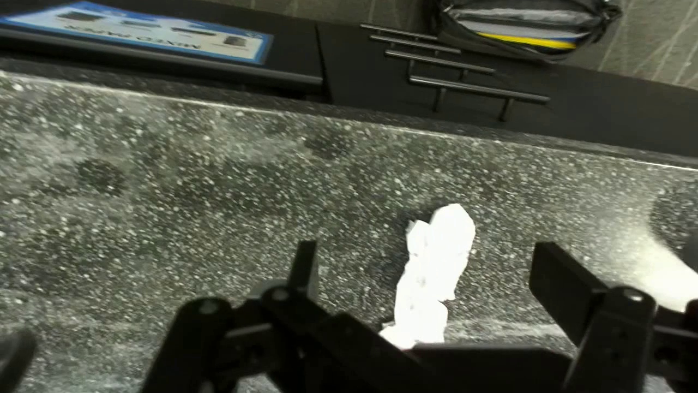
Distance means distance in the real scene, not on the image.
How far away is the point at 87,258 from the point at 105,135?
12.1 cm

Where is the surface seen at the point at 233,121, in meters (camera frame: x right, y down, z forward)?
(-0.087, -0.057, 0.298)

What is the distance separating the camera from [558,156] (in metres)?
0.341

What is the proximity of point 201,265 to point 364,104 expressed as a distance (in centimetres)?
21.3

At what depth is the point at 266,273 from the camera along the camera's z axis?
373 mm

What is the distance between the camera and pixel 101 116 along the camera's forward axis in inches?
11.29

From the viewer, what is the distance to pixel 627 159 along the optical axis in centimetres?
35.0

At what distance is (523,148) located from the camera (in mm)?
334

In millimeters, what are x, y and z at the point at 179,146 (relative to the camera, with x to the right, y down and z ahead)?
(-130, -40, 303)

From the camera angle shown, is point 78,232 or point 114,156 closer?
point 114,156

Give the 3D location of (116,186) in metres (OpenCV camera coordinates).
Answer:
(-0.184, -0.009, 0.315)

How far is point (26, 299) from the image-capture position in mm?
362

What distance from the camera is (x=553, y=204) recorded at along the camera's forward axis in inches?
14.43

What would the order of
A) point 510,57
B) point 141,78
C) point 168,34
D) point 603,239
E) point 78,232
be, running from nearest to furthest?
point 141,78 → point 78,232 → point 603,239 → point 168,34 → point 510,57

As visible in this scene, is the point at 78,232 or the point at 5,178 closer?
the point at 5,178

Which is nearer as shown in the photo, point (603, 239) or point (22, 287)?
point (22, 287)

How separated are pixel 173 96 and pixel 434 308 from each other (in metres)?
0.268

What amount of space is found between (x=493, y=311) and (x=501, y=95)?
0.229 m

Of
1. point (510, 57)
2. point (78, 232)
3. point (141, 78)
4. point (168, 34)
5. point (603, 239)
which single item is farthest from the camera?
point (510, 57)

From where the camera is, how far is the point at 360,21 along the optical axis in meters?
1.062

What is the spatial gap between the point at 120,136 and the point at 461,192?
276mm

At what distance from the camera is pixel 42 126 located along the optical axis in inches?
11.27

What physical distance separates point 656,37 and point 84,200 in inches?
57.32
